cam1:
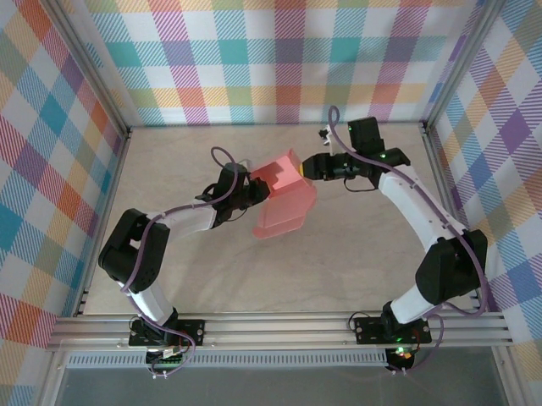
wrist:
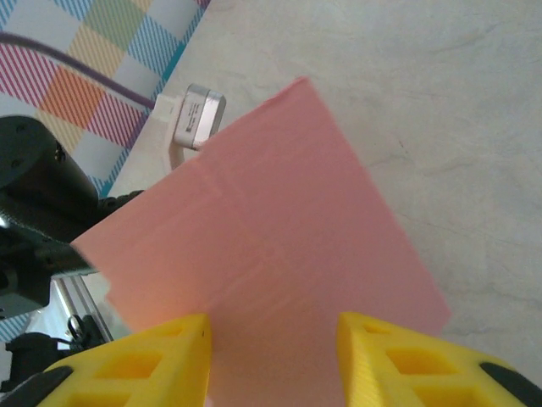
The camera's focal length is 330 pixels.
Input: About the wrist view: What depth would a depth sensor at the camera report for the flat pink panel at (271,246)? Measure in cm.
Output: Roughly 9.9 centimeters.
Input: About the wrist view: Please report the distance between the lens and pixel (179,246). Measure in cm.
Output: Roughly 9.3 centimeters.
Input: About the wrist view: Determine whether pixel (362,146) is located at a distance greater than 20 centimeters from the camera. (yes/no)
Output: Yes.
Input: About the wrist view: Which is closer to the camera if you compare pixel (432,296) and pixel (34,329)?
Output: Pixel (432,296).
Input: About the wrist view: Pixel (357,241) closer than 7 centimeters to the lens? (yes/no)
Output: No.
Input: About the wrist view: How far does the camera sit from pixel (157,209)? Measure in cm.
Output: Roughly 9.2 centimeters.
